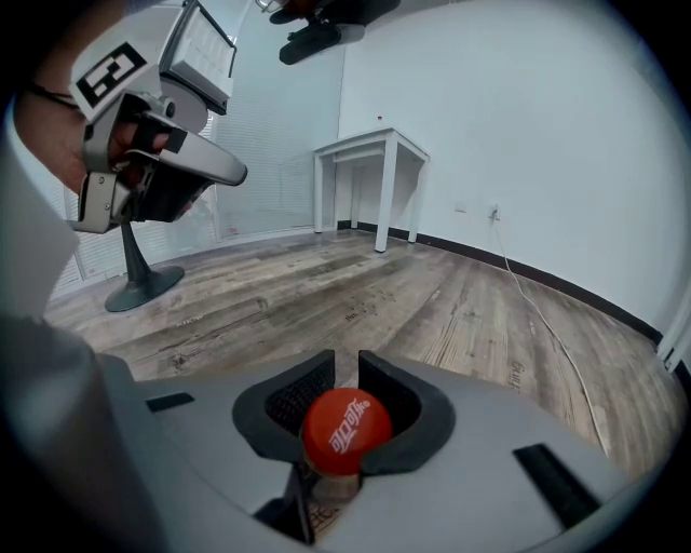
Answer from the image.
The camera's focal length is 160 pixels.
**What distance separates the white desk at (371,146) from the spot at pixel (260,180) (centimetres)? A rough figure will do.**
85

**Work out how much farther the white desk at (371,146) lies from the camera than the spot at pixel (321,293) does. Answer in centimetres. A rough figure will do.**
35

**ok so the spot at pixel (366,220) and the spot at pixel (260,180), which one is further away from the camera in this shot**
spot at pixel (366,220)

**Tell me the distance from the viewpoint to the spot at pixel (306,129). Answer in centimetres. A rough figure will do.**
113

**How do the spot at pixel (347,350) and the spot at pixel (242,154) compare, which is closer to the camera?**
spot at pixel (347,350)

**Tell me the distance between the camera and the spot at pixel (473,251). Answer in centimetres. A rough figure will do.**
107

